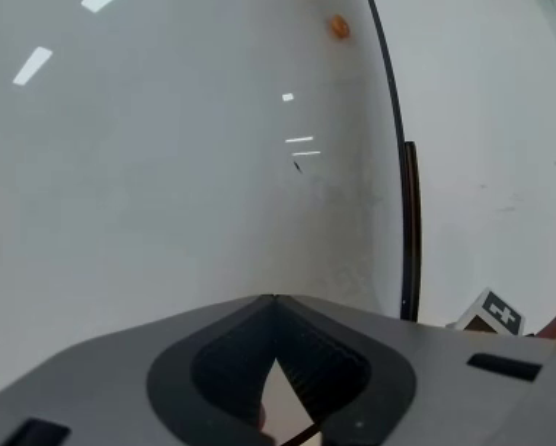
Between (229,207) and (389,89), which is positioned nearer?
(229,207)

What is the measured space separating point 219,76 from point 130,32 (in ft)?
0.207

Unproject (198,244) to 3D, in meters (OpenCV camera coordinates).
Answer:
(-0.046, 0.013, 0.126)

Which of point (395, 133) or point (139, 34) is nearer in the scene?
point (139, 34)

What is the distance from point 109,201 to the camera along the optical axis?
96mm

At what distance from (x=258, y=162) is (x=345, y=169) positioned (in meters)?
0.096

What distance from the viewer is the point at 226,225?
0.445 ft

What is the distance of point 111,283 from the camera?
3.93 inches

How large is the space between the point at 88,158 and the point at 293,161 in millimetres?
133

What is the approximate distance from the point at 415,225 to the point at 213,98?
0.305m

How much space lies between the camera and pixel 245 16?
4.91 inches

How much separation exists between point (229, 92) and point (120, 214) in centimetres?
10.0

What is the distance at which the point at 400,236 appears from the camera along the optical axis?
278 millimetres

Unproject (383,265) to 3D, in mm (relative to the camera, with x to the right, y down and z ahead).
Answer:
(127, 55, 252)

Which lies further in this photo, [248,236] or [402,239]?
[402,239]

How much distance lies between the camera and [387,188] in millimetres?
250

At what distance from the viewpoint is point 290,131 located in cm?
15.8

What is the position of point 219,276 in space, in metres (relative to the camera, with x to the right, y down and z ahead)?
(-0.037, 0.034, 0.136)

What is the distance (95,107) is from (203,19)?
0.312 feet

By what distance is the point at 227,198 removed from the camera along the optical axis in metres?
0.134

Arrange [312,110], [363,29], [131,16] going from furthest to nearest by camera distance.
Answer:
[363,29], [312,110], [131,16]

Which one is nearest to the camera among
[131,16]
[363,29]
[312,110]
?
[131,16]

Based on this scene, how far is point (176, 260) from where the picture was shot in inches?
4.71
